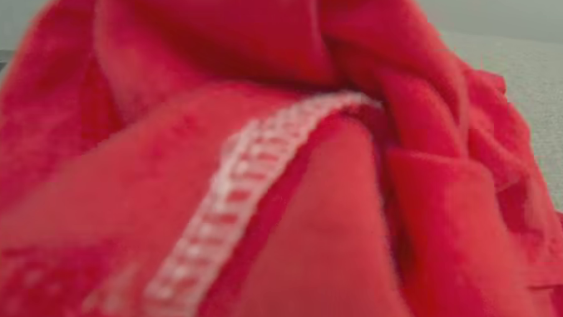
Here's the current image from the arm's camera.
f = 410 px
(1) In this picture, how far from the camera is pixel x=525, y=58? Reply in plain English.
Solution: Seen from the camera, pixel x=525, y=58 lies at a depth of 30.0 centimeters.
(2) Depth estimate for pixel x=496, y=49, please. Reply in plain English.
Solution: The range from the camera to pixel x=496, y=49 is 30.6 centimeters.
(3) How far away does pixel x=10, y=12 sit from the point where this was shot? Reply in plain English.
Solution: Relative to the camera, pixel x=10, y=12 sits at a depth of 53.0 centimeters.
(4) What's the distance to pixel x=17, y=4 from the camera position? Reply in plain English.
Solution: The camera sees pixel x=17, y=4 at a depth of 52.5 centimeters.
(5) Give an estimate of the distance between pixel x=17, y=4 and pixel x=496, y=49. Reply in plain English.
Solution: Pixel x=17, y=4 and pixel x=496, y=49 are 51.4 centimeters apart.
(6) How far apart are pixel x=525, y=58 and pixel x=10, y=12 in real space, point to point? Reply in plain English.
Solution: The real-world distance between pixel x=525, y=58 and pixel x=10, y=12 is approximately 54.9 centimeters.
